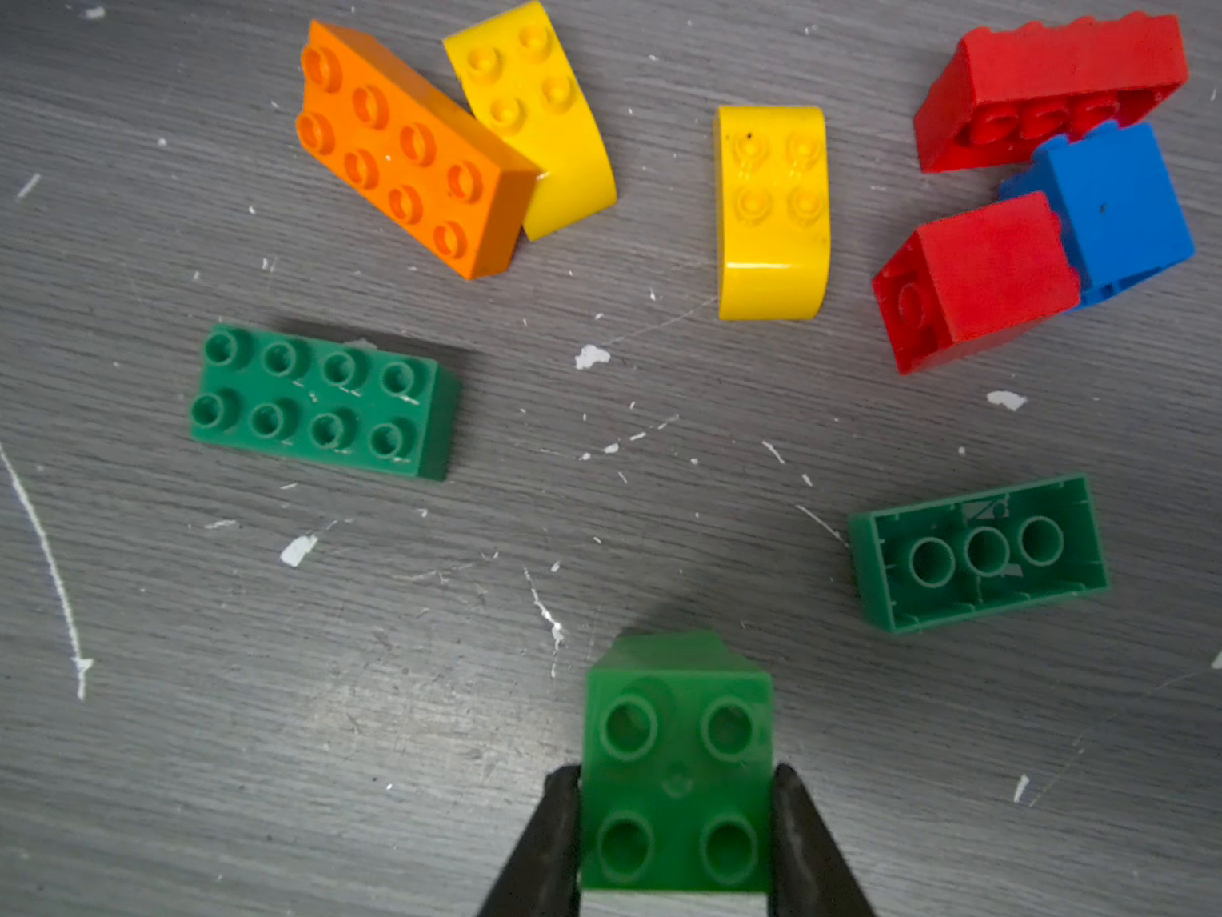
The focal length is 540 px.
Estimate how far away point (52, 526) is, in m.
0.162
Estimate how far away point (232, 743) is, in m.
0.160
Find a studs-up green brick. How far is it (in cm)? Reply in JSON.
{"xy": [679, 698], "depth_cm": 8.7}
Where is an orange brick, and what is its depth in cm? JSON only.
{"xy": [381, 125], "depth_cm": 14.4}
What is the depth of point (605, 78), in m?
0.177
